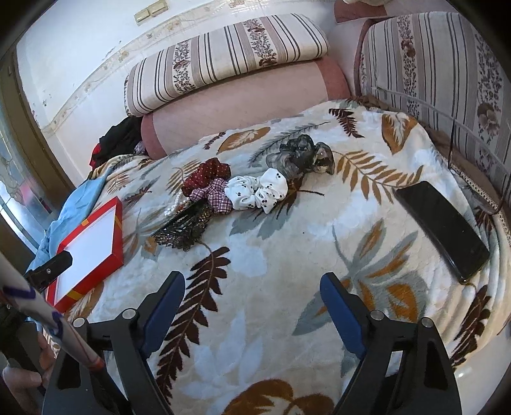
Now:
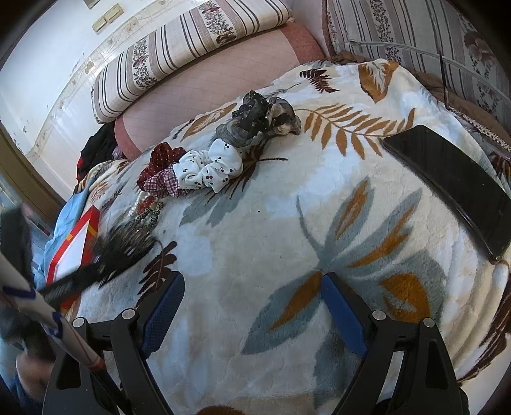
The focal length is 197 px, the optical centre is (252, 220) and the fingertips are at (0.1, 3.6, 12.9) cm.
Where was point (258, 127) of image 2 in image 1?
[305, 165]
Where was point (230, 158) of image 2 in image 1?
[280, 186]
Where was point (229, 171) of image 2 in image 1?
[279, 196]
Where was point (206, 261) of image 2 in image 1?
[261, 266]
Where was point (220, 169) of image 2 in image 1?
[271, 194]
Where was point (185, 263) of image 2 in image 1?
[240, 266]
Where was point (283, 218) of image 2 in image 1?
[322, 240]
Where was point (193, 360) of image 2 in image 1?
[250, 342]
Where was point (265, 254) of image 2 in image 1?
[310, 265]
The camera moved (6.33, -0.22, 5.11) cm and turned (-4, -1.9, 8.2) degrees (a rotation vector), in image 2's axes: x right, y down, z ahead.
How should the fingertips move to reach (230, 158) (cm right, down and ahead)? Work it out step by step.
In image 1: (280, 186)
Lens distortion: small
Corrected for the turn = (280, 186) rotated by (4, 1.9, -8.2) degrees = (281, 167)
Parallax in x = 281 - 230 = 51 px
Pixels from centre = 281 - 252 = 29 px
Depth = (focal length * move right - pixels from centre * move ahead) / parallax = (197 * 6.33 - 29 * 5.11) / 51 = (1247.01 - 148.19) / 51 = 1098.82 / 51 = 21.5 cm
Right of the camera ~ -2.5 cm
Down from the camera ~ -7.0 cm
Offset = (right, down, depth) - fingertips = (-2.5, -7.0, 21.5) - (0.1, 3.6, 12.9) = (-2.6, -10.6, 8.6) cm
Between the fingers? no
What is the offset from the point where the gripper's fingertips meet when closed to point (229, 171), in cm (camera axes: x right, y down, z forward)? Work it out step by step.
In image 1: (279, 196)
Lens distortion: small
Corrected for the turn = (279, 196) rotated by (4, 1.9, -8.2) degrees = (281, 178)
Parallax in x = 281 - 229 = 52 px
Pixels from centre = 281 - 252 = 29 px
Depth = (focal length * move right - pixels from centre * move ahead) / parallax = (197 * 6.33 - 29 * 5.11) / 52 = (1247.01 - 148.19) / 52 = 1098.82 / 52 = 21.1 cm
Right of the camera ~ -2.5 cm
Down from the camera ~ -5.5 cm
Offset = (right, down, depth) - fingertips = (-2.5, -5.5, 21.1) - (0.1, 3.6, 12.9) = (-2.6, -9.1, 8.2) cm
Between the fingers? no
